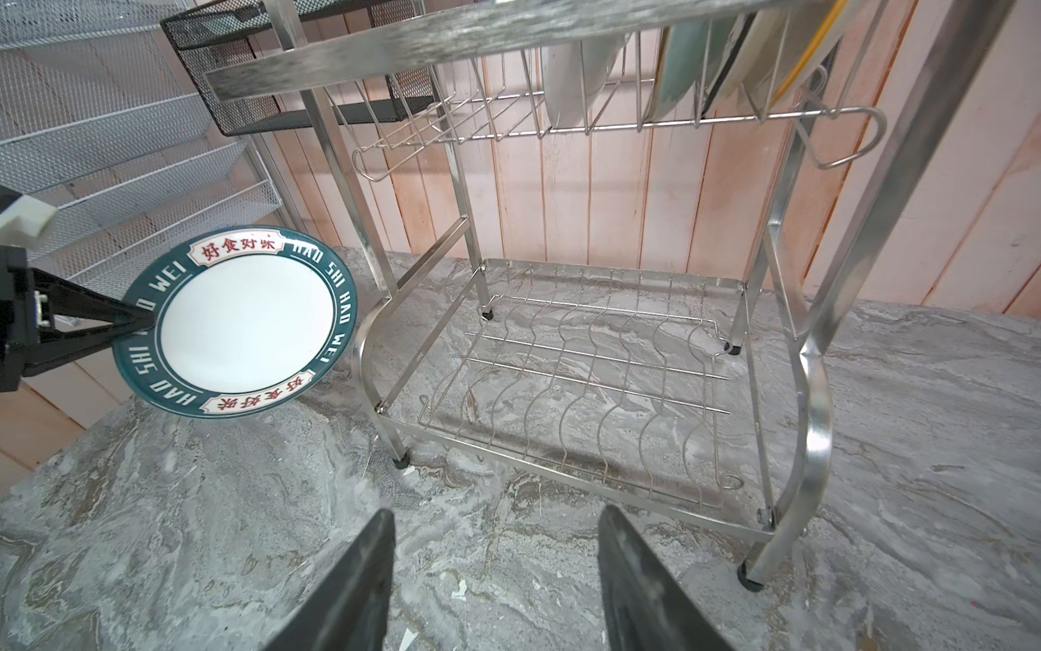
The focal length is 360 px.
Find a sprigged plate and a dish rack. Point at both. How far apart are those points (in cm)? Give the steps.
Sprigged plate: pixel (247, 294), depth ≈ 36.4 cm
Dish rack: pixel (598, 383), depth ≈ 42.4 cm
Difference across the image ≈ 37.8 cm
Depth difference = 42.4 − 36.4 = 6.0 cm
Distance = √(difference across the image² + depth difference²) = √(37.8² + 6.0²) = 38.3 cm
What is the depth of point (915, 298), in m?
0.43
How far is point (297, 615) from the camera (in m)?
0.06
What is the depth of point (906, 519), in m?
0.28
